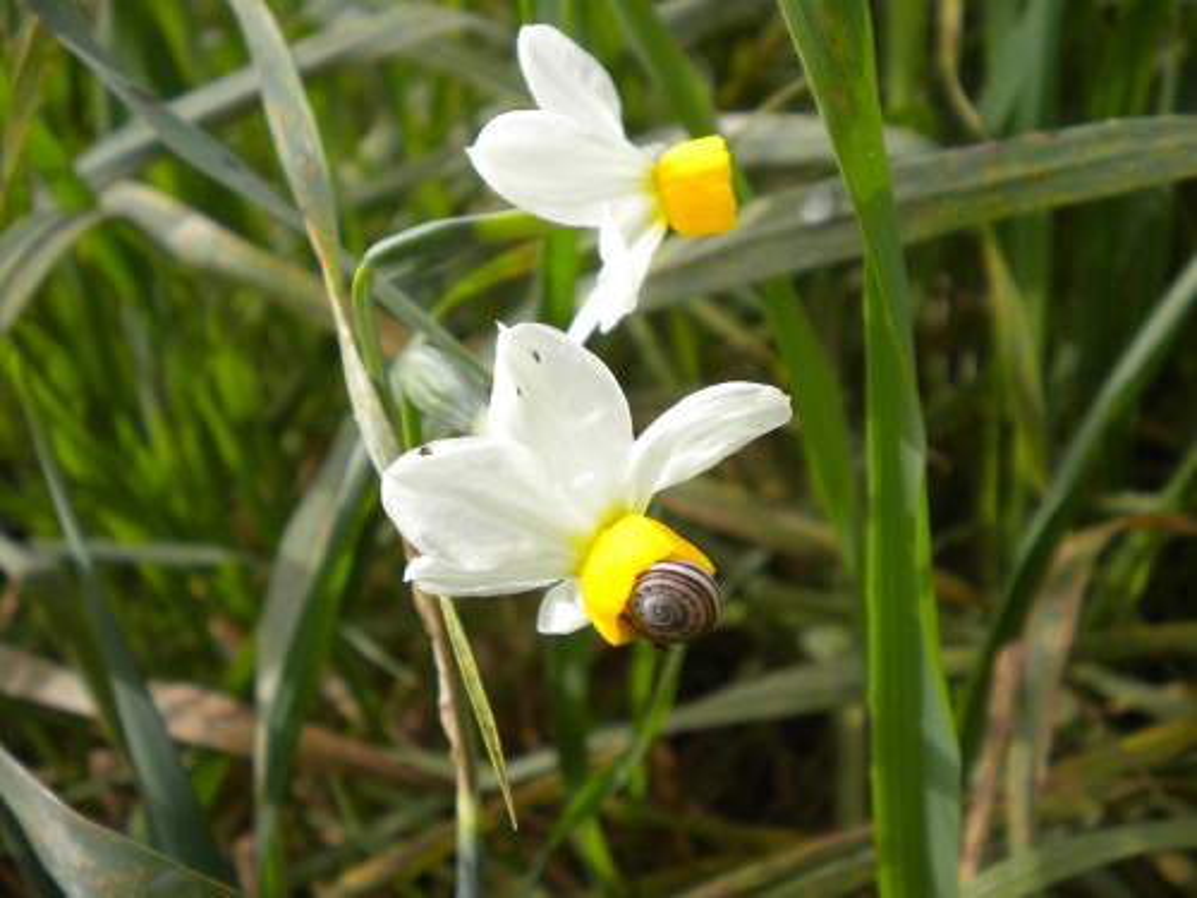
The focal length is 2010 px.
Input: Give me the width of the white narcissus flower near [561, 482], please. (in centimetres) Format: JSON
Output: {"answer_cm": 3.8}
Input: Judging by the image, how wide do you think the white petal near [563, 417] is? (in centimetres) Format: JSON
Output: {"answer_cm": 1.2}
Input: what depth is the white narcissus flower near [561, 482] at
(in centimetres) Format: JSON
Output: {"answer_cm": 19.2}
